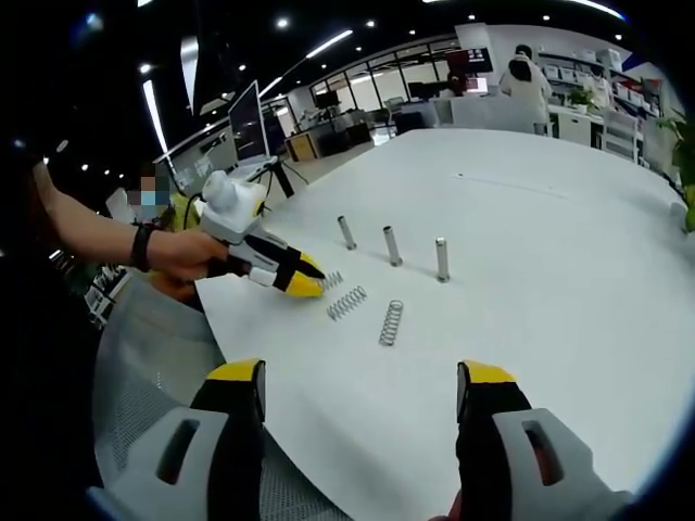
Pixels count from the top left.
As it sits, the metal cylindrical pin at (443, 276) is 57 mm tall.
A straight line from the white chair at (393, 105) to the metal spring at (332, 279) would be 5619 mm long.
